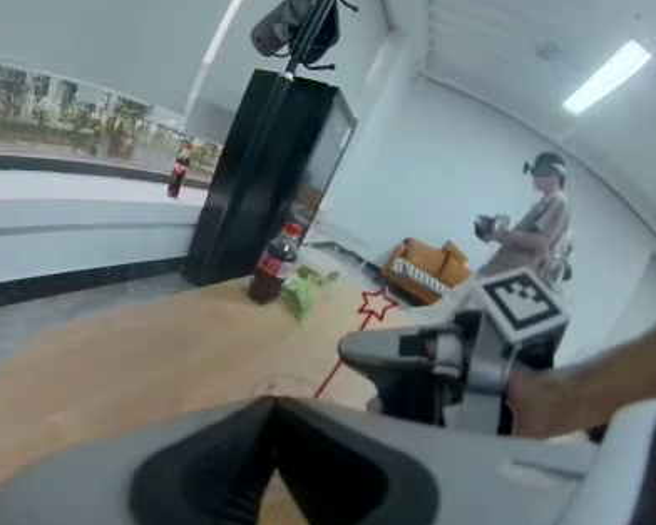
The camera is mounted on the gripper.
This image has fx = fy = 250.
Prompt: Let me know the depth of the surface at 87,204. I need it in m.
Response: 0.549 metres

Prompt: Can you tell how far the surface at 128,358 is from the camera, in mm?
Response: 200 millimetres

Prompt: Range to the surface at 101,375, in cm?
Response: 16.5 centimetres

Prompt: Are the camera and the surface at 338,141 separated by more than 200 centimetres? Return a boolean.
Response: false

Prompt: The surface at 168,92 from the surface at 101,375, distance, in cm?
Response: 109.7 centimetres

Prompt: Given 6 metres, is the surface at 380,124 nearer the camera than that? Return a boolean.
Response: true

